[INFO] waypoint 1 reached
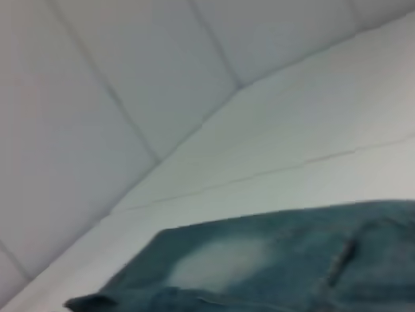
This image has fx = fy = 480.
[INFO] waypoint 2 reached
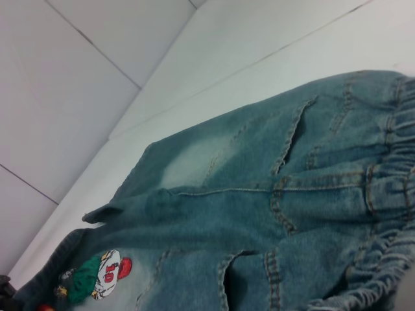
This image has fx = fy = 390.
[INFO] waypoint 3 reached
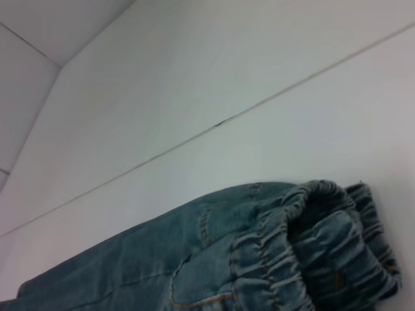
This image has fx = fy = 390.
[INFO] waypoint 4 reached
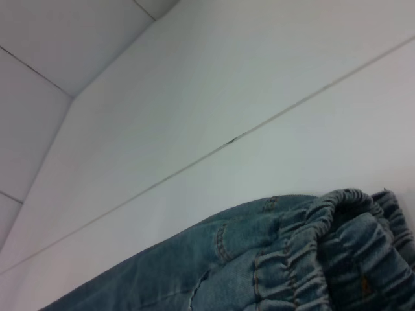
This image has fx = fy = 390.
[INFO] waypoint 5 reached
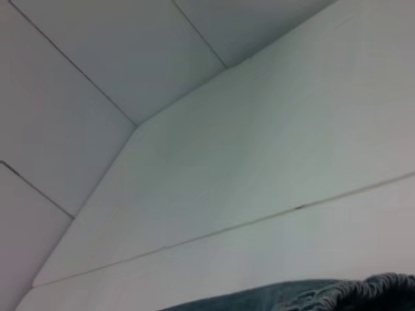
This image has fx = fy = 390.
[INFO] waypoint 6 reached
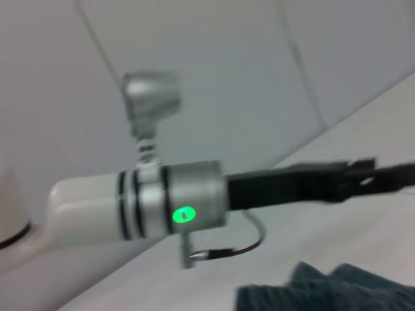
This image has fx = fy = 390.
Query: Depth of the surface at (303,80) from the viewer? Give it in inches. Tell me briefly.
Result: 36.1 inches from the camera.
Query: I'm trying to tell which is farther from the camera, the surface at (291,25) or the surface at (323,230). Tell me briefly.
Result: It would be the surface at (291,25).
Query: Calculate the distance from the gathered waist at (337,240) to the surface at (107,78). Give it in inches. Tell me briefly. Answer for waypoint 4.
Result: 37.4 inches
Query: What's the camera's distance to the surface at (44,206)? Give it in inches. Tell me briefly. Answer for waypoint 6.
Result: It's about 29.0 inches away.
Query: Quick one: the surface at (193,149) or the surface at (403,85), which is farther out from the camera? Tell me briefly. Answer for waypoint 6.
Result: the surface at (403,85)
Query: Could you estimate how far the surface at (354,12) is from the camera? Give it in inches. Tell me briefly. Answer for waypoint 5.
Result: Depth: 28.8 inches.
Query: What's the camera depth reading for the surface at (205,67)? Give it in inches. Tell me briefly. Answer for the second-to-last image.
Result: About 41.1 inches.
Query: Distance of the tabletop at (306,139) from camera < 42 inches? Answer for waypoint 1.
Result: Yep
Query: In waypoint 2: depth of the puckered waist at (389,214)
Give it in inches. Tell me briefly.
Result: Its depth is about 9.7 inches.
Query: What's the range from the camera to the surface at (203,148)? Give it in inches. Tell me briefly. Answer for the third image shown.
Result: It's 17.2 inches away.
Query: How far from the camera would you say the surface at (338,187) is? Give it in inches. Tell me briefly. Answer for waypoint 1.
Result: The surface at (338,187) sits about 20.8 inches away.
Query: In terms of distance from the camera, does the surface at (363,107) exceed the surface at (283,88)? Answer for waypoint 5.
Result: Nope
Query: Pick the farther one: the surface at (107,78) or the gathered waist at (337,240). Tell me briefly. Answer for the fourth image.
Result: That's the surface at (107,78).
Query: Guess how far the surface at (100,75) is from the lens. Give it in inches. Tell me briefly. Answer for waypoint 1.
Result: Depth: 43.1 inches.
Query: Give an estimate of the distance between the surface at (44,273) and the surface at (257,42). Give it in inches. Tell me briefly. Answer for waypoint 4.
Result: Best guess: 18.8 inches.
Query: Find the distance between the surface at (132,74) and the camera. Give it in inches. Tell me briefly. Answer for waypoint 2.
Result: 43.6 inches from the camera.
